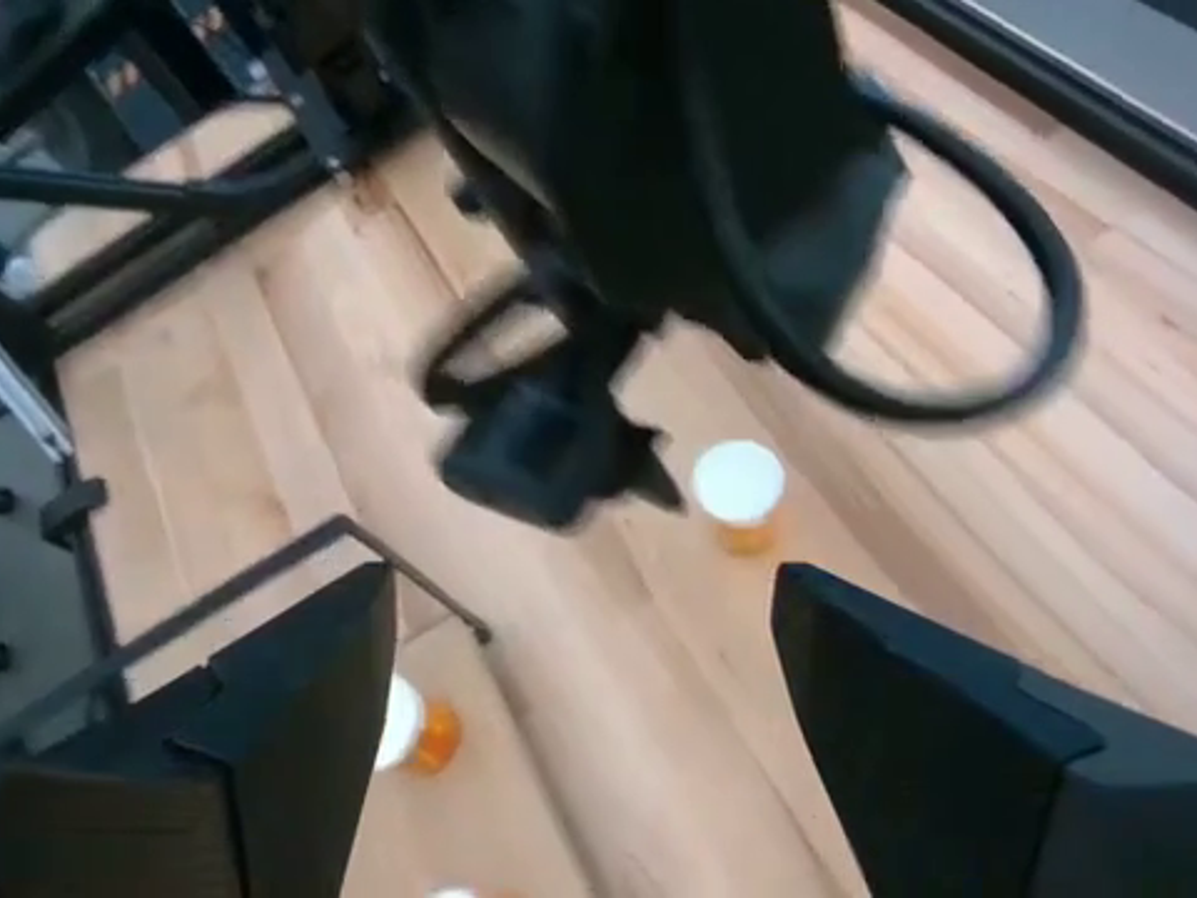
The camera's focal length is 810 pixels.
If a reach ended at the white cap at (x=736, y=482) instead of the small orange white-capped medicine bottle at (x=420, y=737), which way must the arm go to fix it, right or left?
left
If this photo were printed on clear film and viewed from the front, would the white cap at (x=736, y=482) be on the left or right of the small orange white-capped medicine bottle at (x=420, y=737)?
right
